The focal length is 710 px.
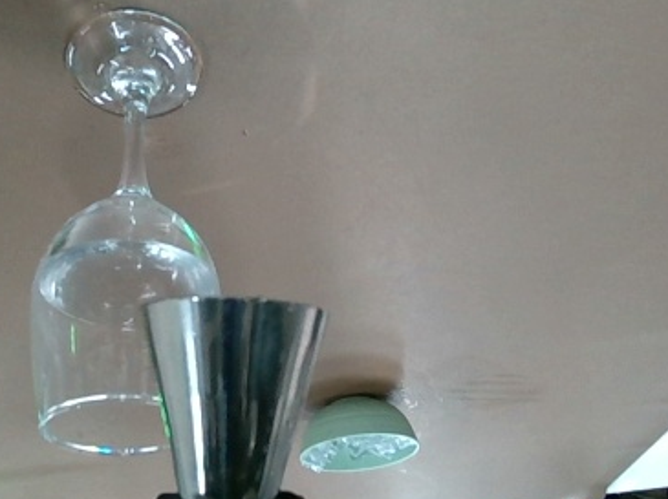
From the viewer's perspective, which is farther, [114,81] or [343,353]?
[343,353]

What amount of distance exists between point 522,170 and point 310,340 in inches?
14.60

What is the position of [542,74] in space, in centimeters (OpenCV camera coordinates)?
(11.4, -9.6, 40.9)

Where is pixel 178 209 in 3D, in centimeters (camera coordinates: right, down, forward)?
(-10.4, -2.7, 46.8)

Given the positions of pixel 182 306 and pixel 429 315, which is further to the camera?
pixel 429 315

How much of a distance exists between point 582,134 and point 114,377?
0.332 meters

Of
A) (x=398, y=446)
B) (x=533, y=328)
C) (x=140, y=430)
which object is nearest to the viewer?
(x=140, y=430)

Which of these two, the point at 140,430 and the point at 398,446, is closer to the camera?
the point at 140,430

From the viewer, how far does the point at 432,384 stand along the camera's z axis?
0.789m

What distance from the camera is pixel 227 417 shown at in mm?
131

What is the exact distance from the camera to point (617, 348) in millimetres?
760

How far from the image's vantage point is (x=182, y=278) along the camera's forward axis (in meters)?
0.279

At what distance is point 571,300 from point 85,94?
0.460 m

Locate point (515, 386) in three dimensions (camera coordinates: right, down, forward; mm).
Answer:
(206, 158, 823)

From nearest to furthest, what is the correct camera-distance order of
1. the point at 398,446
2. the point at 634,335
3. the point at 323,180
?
the point at 323,180
the point at 634,335
the point at 398,446

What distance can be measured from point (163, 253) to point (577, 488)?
1.221 meters

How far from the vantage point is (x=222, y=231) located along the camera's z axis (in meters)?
0.497

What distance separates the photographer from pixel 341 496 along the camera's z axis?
1168 millimetres

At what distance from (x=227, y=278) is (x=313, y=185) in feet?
0.418

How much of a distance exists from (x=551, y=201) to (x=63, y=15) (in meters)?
0.344

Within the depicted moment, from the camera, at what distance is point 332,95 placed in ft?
1.318

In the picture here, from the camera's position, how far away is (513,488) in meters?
1.249

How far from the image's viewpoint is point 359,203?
490 mm
